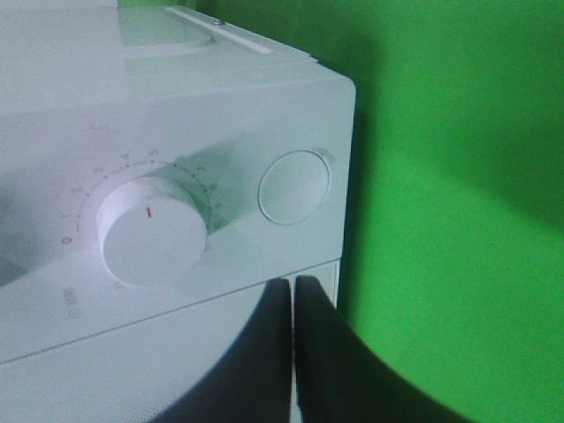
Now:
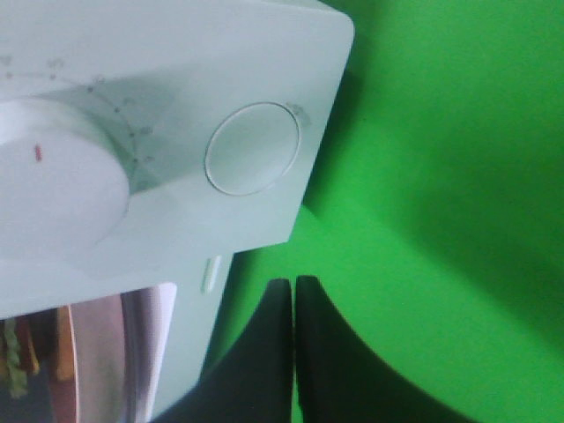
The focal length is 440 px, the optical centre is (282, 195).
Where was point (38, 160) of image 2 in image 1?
[149, 217]
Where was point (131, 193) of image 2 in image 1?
[210, 231]
